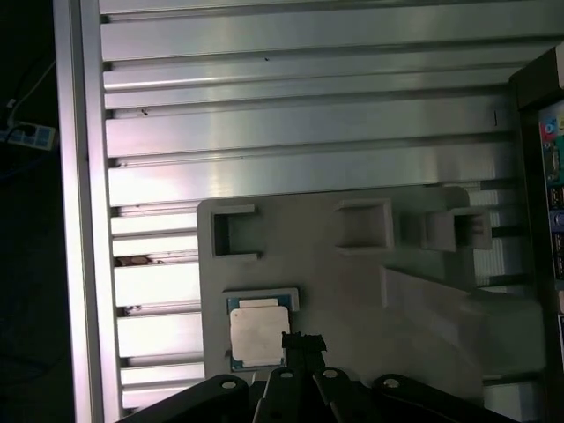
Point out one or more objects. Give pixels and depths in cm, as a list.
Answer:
- cpu (258, 333): 25.6 cm

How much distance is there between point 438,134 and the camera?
11.25 inches

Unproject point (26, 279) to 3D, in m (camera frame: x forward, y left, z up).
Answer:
(1.060, 0.785, -0.197)

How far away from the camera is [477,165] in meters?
0.286

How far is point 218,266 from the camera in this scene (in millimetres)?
271

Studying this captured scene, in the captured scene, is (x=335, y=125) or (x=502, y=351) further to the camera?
(x=335, y=125)

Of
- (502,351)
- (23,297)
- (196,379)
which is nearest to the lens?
(502,351)

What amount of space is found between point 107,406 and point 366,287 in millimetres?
224

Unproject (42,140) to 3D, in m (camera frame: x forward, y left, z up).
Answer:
(1.071, 0.743, 0.234)

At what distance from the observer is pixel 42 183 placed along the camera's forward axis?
1.071m

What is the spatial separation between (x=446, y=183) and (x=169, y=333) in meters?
0.254

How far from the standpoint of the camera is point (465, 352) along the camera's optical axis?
14.3 centimetres

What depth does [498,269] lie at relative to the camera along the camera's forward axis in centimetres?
28.3

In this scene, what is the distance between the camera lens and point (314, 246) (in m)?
0.274

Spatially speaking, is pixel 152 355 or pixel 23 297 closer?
pixel 152 355

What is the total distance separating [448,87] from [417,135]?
0.161 ft

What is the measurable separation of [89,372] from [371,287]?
0.758 feet

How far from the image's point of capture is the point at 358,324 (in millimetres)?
273
